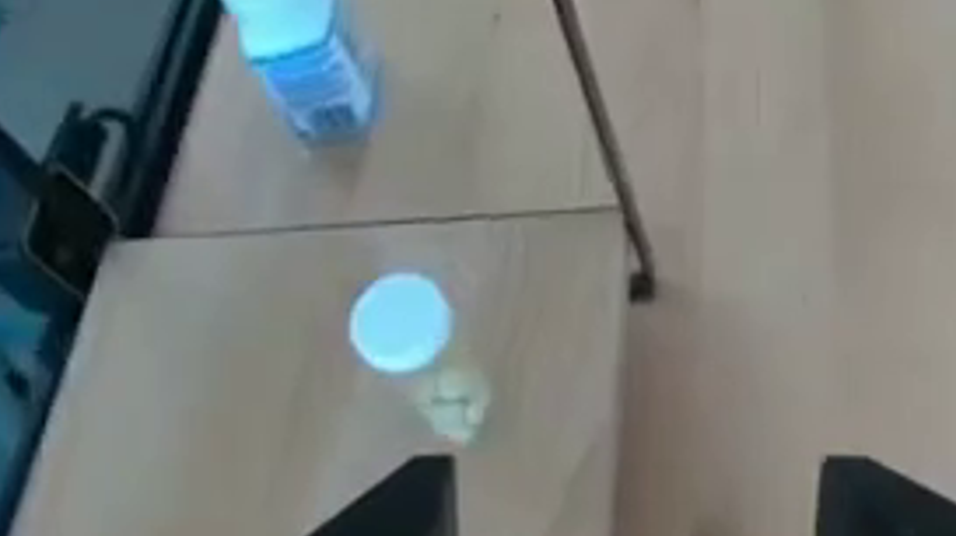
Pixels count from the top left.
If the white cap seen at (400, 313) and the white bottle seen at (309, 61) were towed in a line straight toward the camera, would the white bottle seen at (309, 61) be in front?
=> no
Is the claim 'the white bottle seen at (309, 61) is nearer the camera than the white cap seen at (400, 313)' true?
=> no
